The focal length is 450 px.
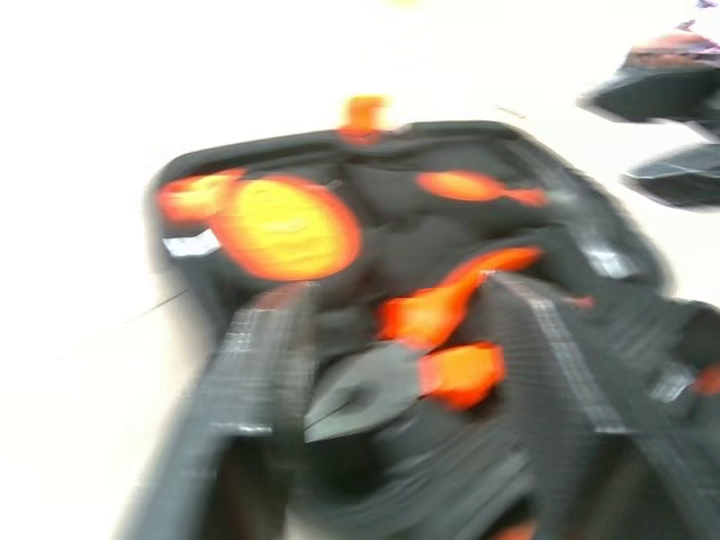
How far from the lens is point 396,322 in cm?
16.8

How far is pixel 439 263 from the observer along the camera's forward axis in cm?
19.5

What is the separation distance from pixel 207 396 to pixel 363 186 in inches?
5.91

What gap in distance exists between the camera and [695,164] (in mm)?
184

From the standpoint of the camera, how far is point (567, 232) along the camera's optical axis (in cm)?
23.0

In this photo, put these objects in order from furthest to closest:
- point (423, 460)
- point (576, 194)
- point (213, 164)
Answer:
point (576, 194)
point (213, 164)
point (423, 460)

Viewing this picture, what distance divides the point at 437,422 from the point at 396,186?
0.112 metres

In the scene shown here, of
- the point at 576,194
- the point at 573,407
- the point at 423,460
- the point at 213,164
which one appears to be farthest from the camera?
the point at 576,194

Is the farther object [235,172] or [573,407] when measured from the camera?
[235,172]

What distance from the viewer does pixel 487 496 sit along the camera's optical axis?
0.415 feet

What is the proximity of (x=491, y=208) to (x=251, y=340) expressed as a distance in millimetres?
180

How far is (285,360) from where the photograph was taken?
6.9 cm

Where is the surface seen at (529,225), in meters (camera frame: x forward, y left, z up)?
(0.228, -0.087, 0.023)

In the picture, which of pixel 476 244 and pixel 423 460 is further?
pixel 476 244

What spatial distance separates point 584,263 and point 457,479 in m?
0.138

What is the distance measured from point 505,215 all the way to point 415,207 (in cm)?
5.2

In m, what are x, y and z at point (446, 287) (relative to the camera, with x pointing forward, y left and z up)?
(0.166, -0.032, -0.006)

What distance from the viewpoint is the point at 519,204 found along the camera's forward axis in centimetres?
23.5

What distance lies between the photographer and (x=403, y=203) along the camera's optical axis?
0.206m

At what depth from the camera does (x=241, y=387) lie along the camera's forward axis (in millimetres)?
63

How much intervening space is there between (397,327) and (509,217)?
0.101 metres

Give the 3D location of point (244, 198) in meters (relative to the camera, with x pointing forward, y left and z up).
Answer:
(0.160, 0.042, 0.026)

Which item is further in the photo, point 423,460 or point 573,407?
point 423,460
